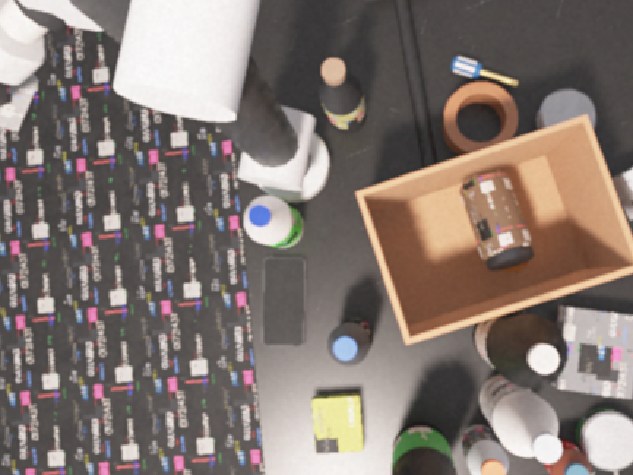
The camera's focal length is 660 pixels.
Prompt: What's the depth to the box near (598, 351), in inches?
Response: 36.9in.

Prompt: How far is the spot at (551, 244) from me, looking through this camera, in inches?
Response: 39.4in.

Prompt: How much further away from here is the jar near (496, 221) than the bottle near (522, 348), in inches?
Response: 6.3in.

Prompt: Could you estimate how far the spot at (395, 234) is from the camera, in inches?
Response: 40.7in.

